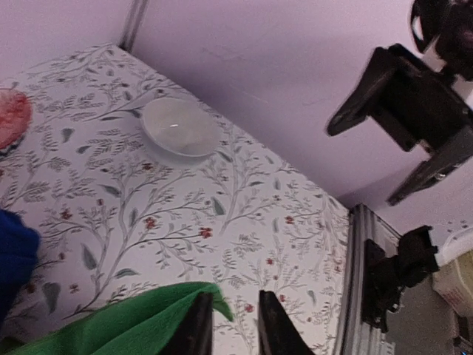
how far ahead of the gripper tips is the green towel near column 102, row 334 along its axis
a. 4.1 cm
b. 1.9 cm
a
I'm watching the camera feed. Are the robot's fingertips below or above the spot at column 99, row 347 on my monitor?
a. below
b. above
b
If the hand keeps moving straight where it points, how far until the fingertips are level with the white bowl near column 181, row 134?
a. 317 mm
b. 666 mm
a
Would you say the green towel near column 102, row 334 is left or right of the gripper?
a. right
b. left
b
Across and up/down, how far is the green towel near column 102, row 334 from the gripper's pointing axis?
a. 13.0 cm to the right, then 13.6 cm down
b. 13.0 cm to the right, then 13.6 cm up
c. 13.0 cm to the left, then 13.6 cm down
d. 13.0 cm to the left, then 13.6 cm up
c
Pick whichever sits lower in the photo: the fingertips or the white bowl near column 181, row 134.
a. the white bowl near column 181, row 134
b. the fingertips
b
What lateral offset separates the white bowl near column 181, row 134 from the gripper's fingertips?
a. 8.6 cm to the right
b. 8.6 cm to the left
b
